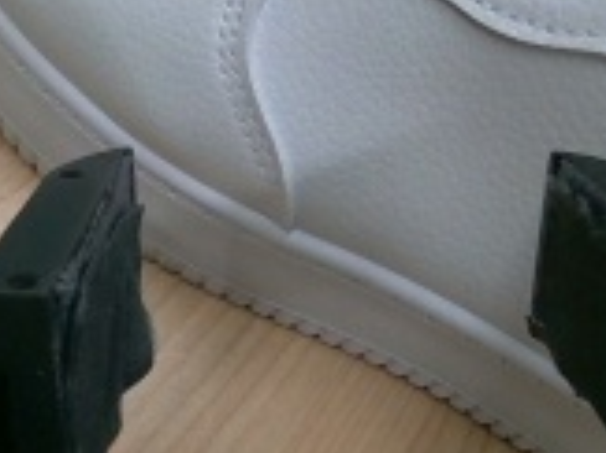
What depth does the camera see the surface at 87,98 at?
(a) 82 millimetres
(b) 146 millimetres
(b) 146 millimetres

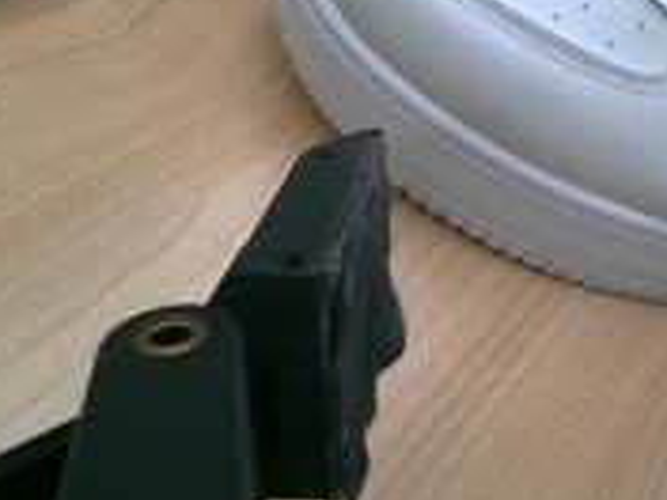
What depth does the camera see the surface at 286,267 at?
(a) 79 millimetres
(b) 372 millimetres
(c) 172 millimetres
(a) 79 millimetres

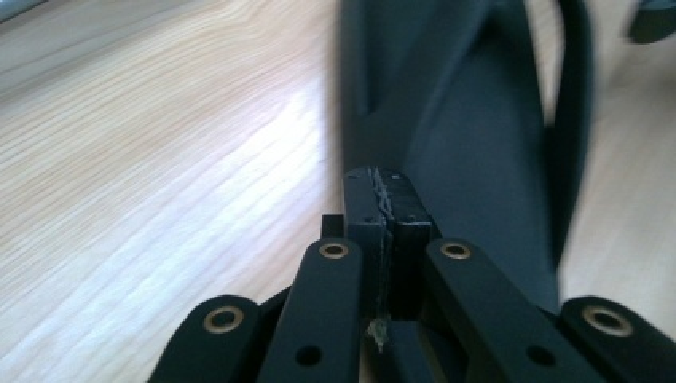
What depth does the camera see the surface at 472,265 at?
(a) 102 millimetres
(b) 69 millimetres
(b) 69 millimetres

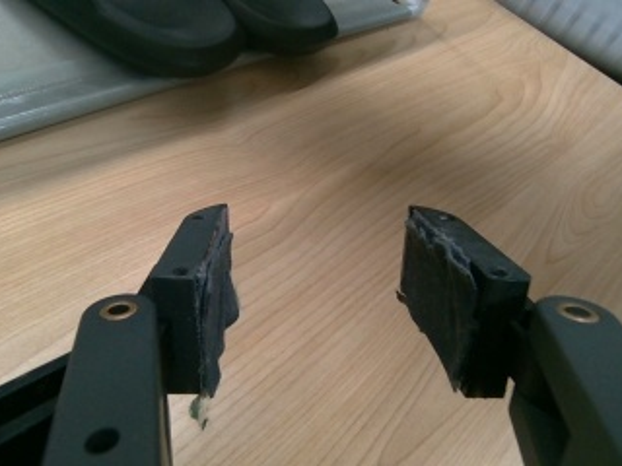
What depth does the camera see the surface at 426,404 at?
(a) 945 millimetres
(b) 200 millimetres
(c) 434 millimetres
(b) 200 millimetres

